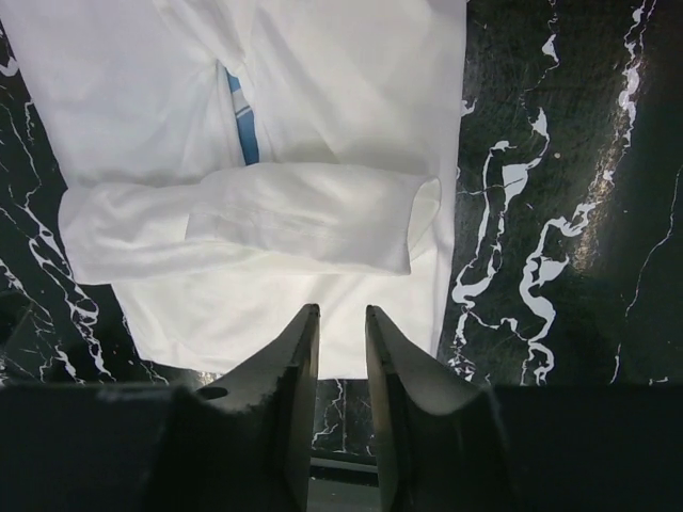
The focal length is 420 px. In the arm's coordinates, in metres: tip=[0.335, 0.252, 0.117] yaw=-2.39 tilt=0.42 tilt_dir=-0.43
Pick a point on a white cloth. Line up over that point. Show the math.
White cloth: pixel (366, 202)
Spot straight below the gripper: (362, 244)
Error right in the picture ≈ 0.000 m
Error up in the picture ≈ 0.014 m
Picture right, in the arm's axes = (cos(yaw), sin(yaw)) = (cos(-2.39), sin(-2.39)) = (-0.731, -0.683)
Picture up, in the arm's axes = (-sin(yaw), cos(yaw)) = (0.683, -0.731)
Move = error right · picture right + error up · picture up = 0.000 · (-0.731, -0.683) + 0.014 · (0.683, -0.731) = (0.010, -0.010) m
New position = tip + move = (0.335, 0.252) + (0.010, -0.010) = (0.345, 0.242) m
Distance to move = √(0.010² + (-0.010)²) = 0.014 m
Already lined up (within 0.02 m)? 0.014 < 0.02, so yes
